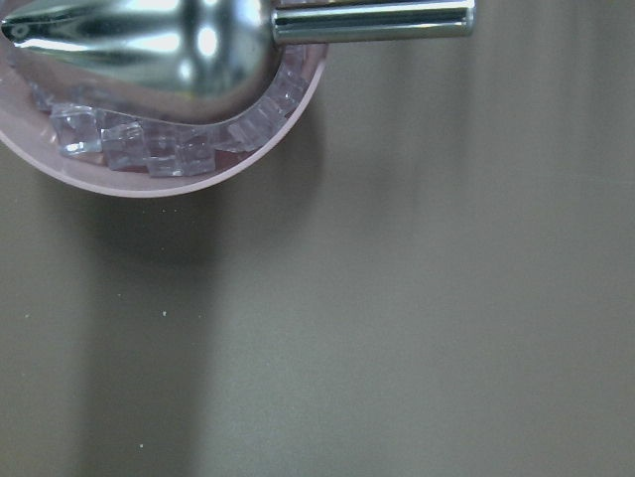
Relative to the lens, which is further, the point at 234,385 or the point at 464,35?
the point at 234,385

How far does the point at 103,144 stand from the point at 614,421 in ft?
1.356

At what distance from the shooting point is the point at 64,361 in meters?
0.334

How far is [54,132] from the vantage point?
0.874 feet

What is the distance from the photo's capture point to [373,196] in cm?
33.8

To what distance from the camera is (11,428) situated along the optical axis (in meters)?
0.334

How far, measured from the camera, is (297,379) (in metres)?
0.340

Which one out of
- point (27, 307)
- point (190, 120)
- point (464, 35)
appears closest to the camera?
point (464, 35)

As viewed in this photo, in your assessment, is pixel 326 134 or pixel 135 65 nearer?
pixel 135 65

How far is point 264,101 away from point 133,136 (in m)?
0.086

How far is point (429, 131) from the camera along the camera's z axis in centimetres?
33.8

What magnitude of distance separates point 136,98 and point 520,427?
347mm

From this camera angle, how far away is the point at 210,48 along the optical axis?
0.221 metres

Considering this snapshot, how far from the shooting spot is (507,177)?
341 mm

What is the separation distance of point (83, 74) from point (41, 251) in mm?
153

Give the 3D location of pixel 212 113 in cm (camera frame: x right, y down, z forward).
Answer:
(-5.6, -6.5, 24.1)

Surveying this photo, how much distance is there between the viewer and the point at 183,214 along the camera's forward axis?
33.4 cm

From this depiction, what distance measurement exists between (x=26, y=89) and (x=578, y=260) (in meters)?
0.391

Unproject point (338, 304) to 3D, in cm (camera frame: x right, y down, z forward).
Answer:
(1.5, 5.0, 34.0)

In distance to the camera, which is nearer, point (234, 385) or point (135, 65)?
point (135, 65)

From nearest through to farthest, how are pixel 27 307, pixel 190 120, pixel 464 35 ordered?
pixel 464 35 → pixel 190 120 → pixel 27 307

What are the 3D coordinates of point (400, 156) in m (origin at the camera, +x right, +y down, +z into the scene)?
(0.060, -0.059, 0.338)

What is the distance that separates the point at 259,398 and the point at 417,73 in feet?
0.874
